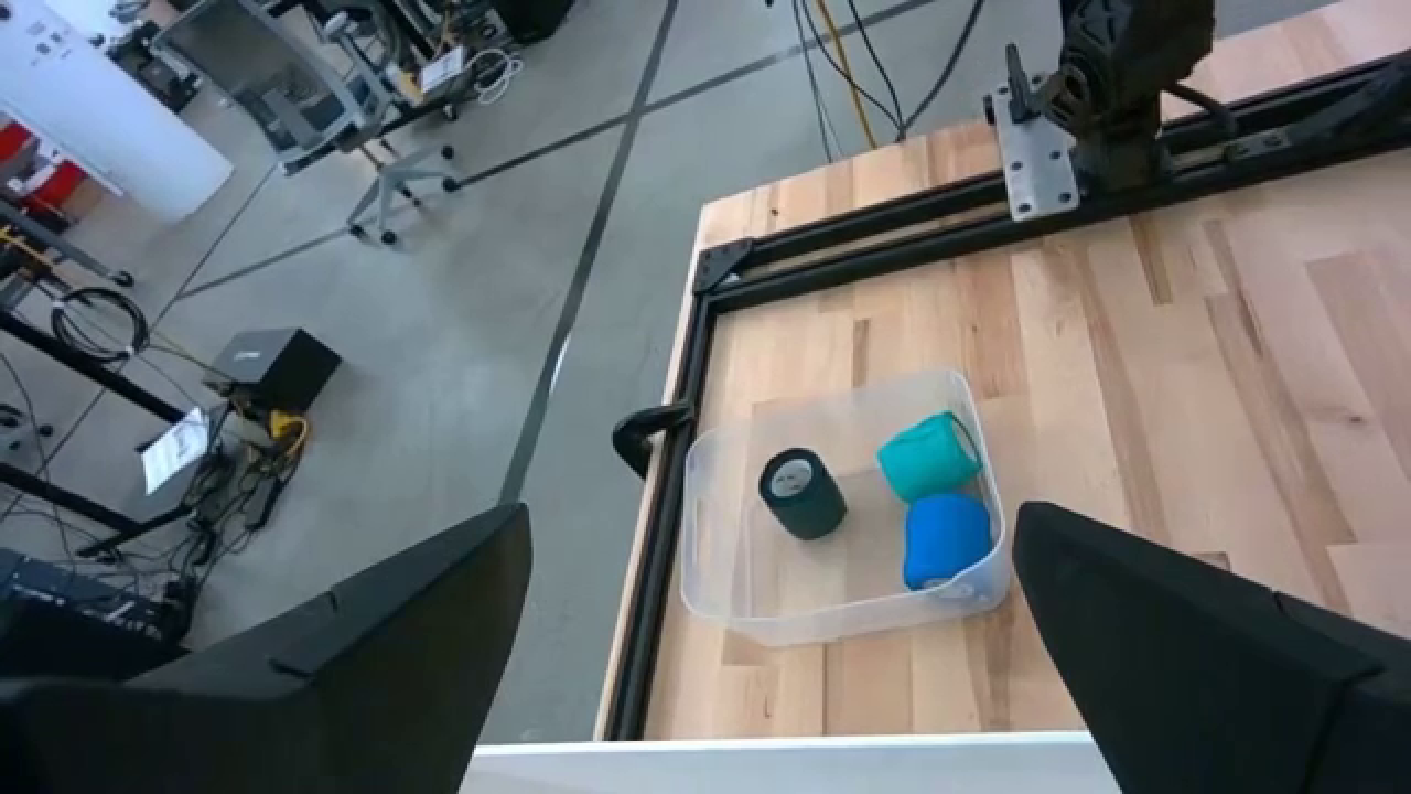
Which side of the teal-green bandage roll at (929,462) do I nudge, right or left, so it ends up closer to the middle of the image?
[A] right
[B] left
A
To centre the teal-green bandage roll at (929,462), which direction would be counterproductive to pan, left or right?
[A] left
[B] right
A
